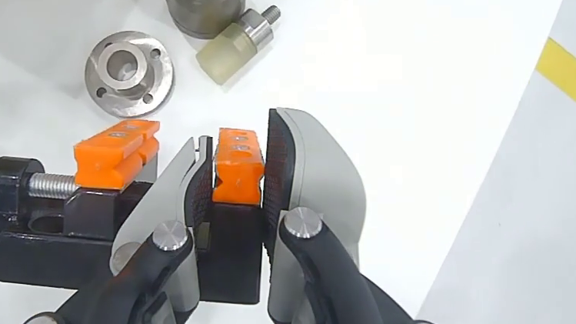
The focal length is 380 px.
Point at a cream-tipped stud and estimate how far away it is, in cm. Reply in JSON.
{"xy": [236, 45], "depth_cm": 23.1}
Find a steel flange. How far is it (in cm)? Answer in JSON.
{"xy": [130, 81], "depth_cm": 22.2}
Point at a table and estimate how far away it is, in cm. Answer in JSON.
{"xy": [443, 16], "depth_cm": 26.3}
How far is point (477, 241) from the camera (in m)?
0.845
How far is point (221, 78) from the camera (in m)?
0.238
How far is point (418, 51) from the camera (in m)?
0.259
